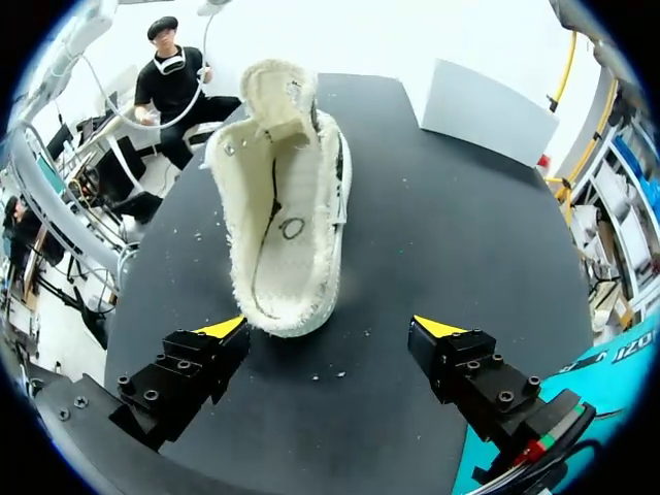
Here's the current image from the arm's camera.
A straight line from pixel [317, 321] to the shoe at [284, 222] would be 101 mm long.
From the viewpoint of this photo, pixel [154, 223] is 215 mm away.
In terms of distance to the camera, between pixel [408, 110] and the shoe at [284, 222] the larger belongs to pixel [408, 110].
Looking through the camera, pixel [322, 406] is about 128 mm away.
